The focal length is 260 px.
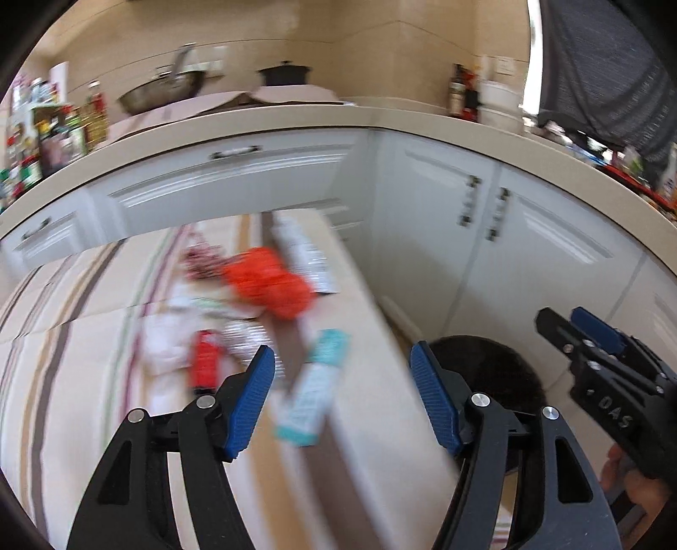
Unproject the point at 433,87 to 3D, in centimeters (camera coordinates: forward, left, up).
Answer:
(71.2, -33.7, 72.8)

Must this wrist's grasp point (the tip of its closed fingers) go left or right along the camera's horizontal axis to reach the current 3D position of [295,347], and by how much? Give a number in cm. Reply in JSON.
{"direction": "left", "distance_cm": 3.6}

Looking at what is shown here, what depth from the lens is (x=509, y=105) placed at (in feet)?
1.937

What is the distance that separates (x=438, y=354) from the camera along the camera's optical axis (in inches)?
16.99

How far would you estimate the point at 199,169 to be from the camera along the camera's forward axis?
502mm

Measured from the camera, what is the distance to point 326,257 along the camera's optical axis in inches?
11.85

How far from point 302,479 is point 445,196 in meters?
0.612

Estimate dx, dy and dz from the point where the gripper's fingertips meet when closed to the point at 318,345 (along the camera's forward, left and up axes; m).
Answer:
(0.067, 0.018, -0.013)

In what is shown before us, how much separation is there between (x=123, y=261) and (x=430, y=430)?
43.6 cm

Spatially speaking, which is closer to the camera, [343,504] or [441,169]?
[343,504]

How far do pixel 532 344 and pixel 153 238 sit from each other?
2.511ft

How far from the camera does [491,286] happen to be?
523mm

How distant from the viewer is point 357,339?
0.207 meters

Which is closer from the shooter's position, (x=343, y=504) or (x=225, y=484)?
(x=225, y=484)

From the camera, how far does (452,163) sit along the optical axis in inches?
19.91

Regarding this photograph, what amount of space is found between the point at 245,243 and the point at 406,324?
2.231ft

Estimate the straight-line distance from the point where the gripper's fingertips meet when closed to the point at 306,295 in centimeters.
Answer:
7.9

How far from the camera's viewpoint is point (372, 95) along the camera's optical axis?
76.6cm

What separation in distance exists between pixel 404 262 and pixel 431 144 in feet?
1.209

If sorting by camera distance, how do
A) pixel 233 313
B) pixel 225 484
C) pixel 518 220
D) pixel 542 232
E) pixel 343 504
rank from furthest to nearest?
pixel 518 220
pixel 542 232
pixel 233 313
pixel 343 504
pixel 225 484

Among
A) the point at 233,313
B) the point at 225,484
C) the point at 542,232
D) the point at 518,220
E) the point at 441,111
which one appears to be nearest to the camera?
the point at 225,484

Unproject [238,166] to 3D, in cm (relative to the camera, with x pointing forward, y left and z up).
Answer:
(55.0, 25.3, 28.5)

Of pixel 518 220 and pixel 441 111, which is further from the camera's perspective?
pixel 441 111

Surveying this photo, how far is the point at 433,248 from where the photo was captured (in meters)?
0.655

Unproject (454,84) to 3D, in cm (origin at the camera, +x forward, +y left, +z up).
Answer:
(64.6, -39.5, 70.2)

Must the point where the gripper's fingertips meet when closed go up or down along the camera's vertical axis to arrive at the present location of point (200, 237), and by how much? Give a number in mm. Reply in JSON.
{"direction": "up", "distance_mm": 103}

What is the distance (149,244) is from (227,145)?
1.032ft
